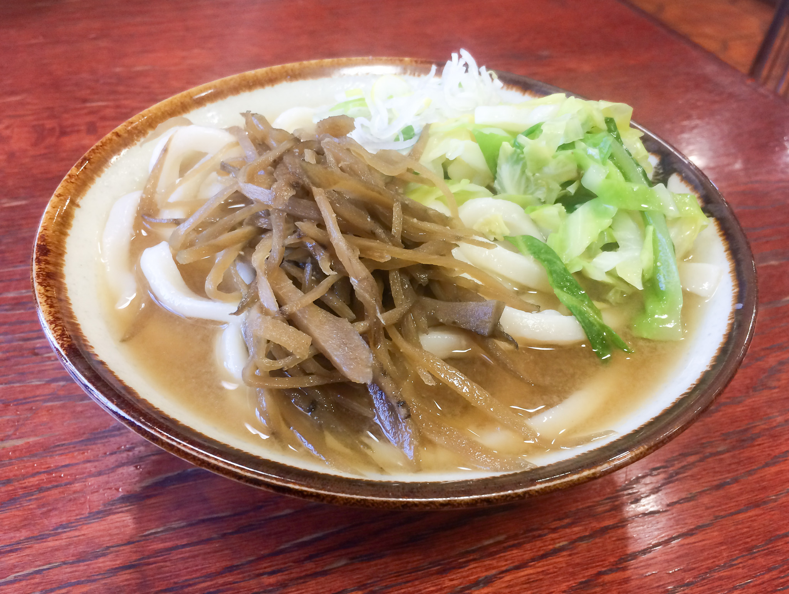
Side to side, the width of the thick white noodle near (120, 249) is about 9 mm.
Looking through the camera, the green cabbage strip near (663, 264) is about 216 mm away.
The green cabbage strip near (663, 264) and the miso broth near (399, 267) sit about 91 mm from each other.
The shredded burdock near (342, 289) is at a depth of 185 mm.
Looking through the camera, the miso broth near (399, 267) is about 187 mm away.
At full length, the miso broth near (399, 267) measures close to 182 mm.
